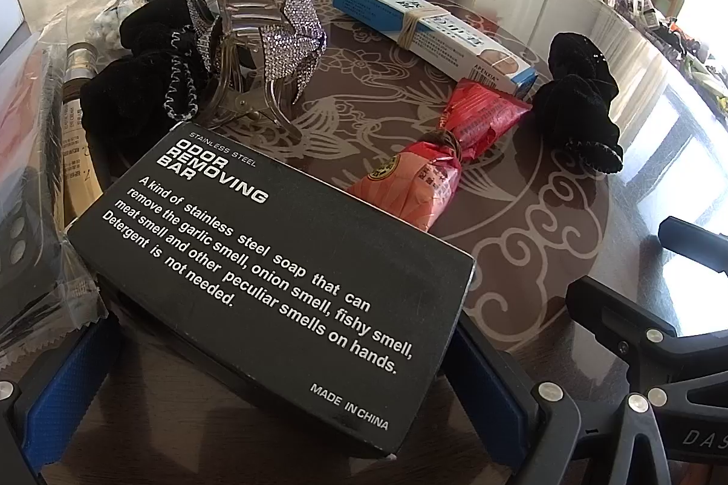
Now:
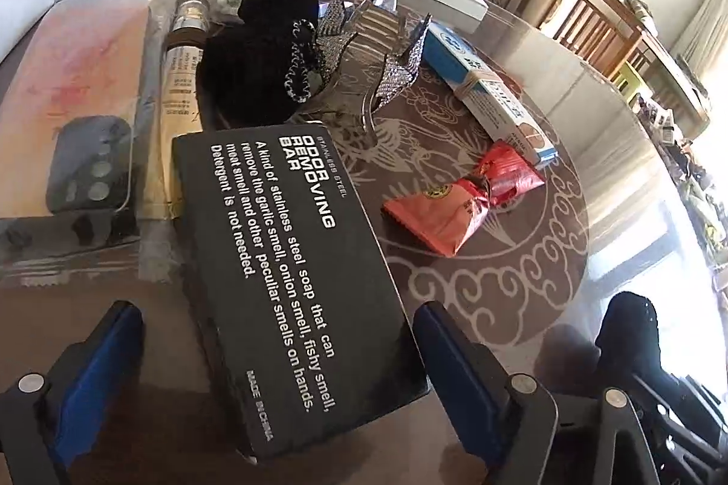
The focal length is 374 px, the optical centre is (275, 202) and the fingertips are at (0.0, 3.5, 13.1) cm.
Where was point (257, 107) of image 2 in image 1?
[146, 138]
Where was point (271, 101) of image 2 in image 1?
[162, 126]
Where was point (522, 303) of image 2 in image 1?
[539, 268]
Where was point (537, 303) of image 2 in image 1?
[559, 261]
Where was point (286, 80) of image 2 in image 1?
[166, 100]
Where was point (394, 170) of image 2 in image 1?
[338, 157]
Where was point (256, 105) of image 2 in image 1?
[143, 136]
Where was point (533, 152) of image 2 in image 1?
[505, 79]
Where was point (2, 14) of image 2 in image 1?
out of view
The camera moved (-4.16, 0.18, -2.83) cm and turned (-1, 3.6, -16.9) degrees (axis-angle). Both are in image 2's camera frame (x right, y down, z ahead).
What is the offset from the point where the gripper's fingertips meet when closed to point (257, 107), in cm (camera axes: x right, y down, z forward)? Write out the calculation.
Match in image 1: (146, 138)
Lens distortion: small
With the camera's turn undone = (146, 138) rotated by (1, -3.6, 16.9) degrees = (145, 91)
Shift in x = 145 - 257 = -112 px
Pixels from centre = 145 - 275 = -130 px
Depth = (focal length × move right - pixels from centre × move ahead) / shift = (374 × (-4.16) - (-130) × (-2.83)) / (-112) = (-1555.84 - 367.9) / (-112) = -1923.74 / (-112) = 17.2 cm
Right of the camera = (x - centre x) × depth / focal length = (257 - 275) × 17.2 / 374 = -0.8 cm
Down from the camera = (y - centre y) × depth / focal length = (107 - 202) × 17.2 / 374 = -4.4 cm
From the fingertips = (right, down, depth) - fingertips = (-0.8, -4.4, 17.2) - (0.0, 3.5, 13.1) = (-0.8, -7.9, 4.1) cm
If I closed now, would that point be between the fingertips? no
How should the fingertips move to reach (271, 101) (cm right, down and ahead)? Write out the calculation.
Match in image 1: (162, 126)
Lens distortion: small
With the camera's turn undone = (162, 126) rotated by (1, -3.6, 16.9) degrees = (164, 84)
Shift in x = 164 - 271 = -107 px
Pixels from centre = 164 - 275 = -111 px
Depth = (focal length × move right - pixels from centre × move ahead) / shift = (374 × (-4.16) - (-111) × (-2.83)) / (-107) = (-1555.84 - 314.13) / (-107) = -1869.97 / (-107) = 17.5 cm
Right of the camera ≈ -0.2 cm
Down from the camera ≈ -4.9 cm
From the fingertips = (right, down, depth) - fingertips = (-0.2, -4.9, 17.5) - (0.0, 3.5, 13.1) = (-0.2, -8.4, 4.4) cm
If I closed now, would that point be between the fingertips? no
